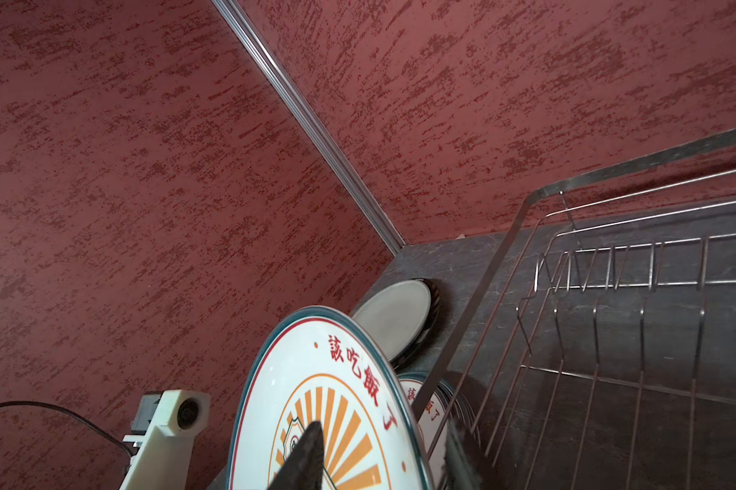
Q: lateral offset of the dish rack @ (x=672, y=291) from the end effector's fingertips.
Right 0.295 metres
Guess how far the dish rack is from the lens.
0.306 metres
